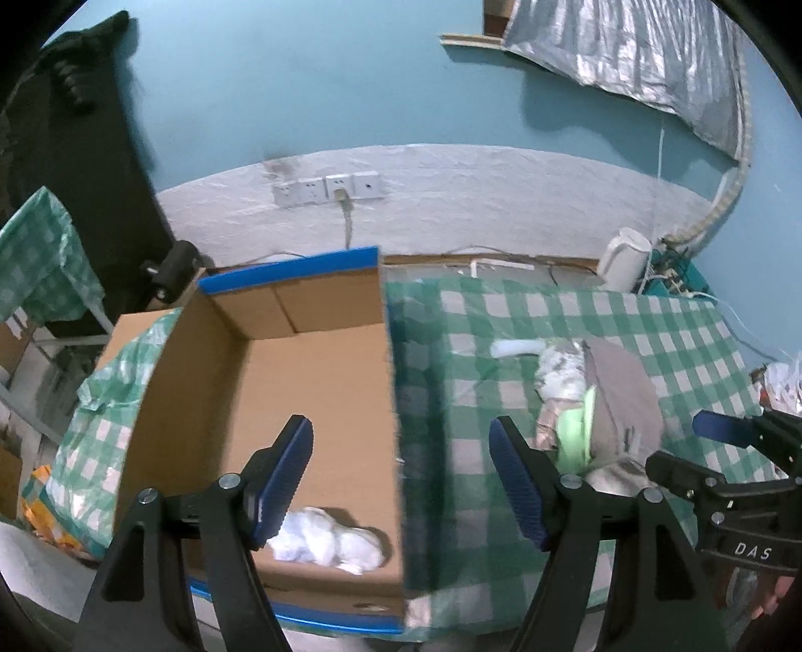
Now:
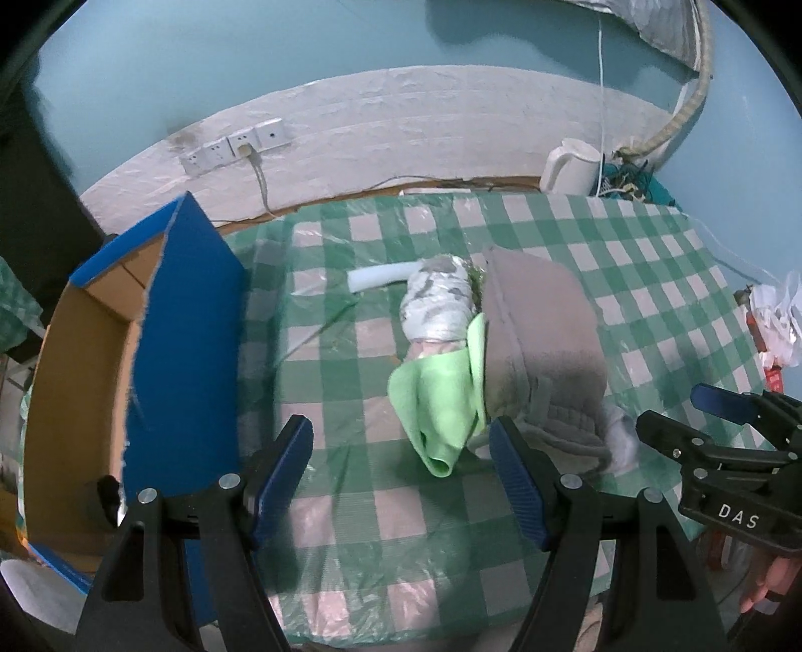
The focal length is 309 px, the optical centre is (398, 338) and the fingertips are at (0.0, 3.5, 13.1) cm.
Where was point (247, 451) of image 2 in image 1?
[415, 475]
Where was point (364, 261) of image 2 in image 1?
[499, 333]
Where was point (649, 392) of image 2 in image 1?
[684, 448]
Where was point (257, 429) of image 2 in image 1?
[424, 458]
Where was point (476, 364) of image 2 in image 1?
[588, 418]
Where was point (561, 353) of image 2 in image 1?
[637, 413]
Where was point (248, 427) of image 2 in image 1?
[416, 456]
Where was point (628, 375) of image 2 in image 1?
[670, 433]
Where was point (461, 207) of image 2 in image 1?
[565, 299]
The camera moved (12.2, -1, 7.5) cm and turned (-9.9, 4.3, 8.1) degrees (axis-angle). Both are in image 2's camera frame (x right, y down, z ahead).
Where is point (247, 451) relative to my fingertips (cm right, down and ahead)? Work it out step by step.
Match in image 1: (415, 475)
Lens distortion: too large to triangulate
Depth by eye ≈ 20.1 cm
Right of the camera ≈ -11.3 cm
Down from the camera ≈ 8.5 cm
From the fingertips = (right, down, depth) − fingertips = (-11.3, 8.5, 20.1) − (0.0, 3.5, 13.1) = (-11.3, 5.0, 7.0) cm
Between the fingers? no
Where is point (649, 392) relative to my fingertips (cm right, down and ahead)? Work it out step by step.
Match in image 1: (684, 448)
Lens distortion: too large to triangulate
Depth by eye ≈ 21.6 cm
Right of the camera ≈ 23.7 cm
Down from the camera ≈ 5.2 cm
From the fingertips = (right, down, depth) − fingertips = (23.7, 5.2, 21.6) − (0.0, 3.5, 13.1) = (23.7, 1.7, 8.5) cm
Between the fingers? no
